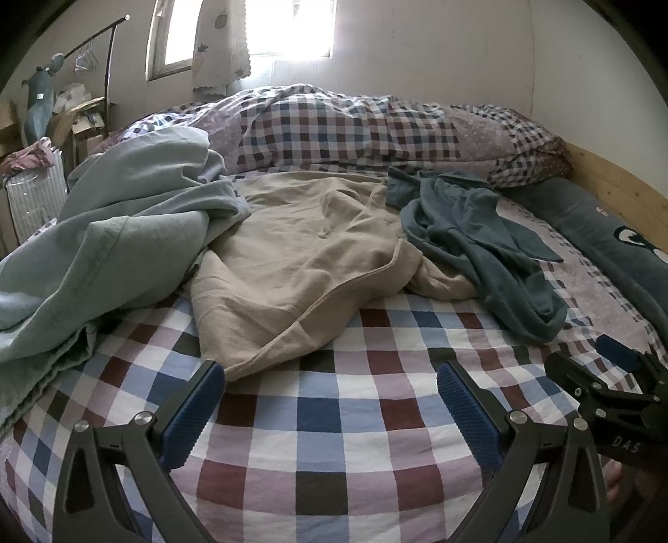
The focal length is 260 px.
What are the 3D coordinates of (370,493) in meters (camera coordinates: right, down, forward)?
(0.021, 0.101, 0.097)

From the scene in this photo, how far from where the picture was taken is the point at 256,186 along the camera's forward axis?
447 mm

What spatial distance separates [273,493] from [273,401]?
0.058 m

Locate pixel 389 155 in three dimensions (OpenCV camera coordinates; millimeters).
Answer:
(169, -377, 637)

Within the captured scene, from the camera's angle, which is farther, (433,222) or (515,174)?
(515,174)

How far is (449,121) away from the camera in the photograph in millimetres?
622

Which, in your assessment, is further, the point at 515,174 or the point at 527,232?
the point at 515,174

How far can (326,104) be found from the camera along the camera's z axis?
0.578 metres

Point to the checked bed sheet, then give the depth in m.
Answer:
[334, 422], 0.133 m

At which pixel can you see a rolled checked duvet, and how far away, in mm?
(376, 125), 597 mm

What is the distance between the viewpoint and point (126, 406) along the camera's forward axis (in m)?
0.116

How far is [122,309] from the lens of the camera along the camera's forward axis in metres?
0.192

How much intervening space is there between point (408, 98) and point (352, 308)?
1.207 metres

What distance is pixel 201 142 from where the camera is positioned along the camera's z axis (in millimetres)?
294

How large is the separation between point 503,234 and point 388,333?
282 millimetres

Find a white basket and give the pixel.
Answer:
(34,196)

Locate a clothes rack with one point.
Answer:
(108, 72)

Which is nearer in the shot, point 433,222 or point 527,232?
point 433,222

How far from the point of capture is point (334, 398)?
0.148 metres

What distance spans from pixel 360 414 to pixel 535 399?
0.146m

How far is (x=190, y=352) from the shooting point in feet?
0.555
